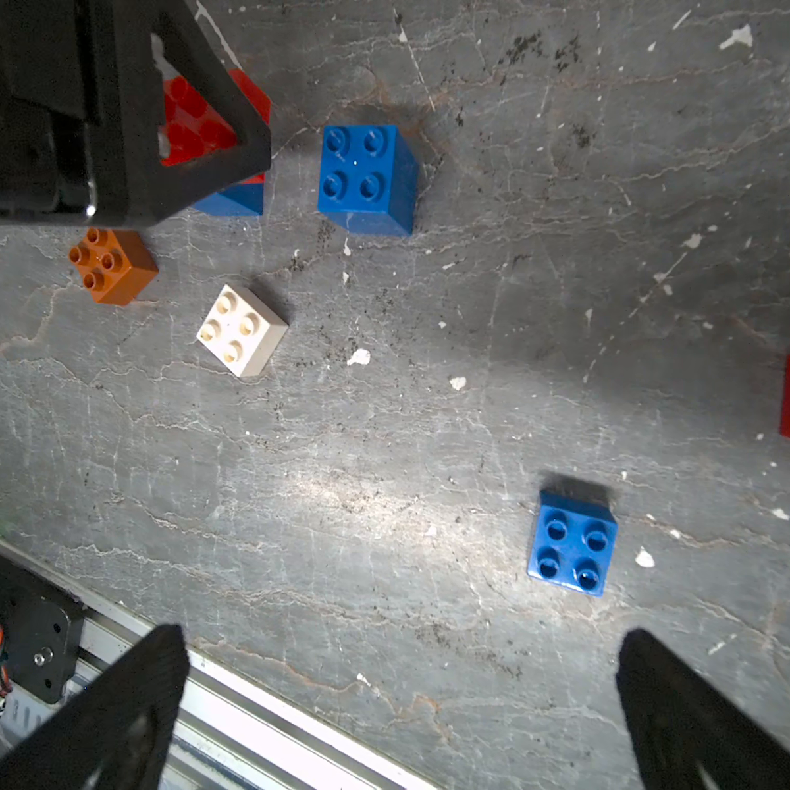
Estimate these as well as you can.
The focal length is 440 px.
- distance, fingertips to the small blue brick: 11.6 cm.
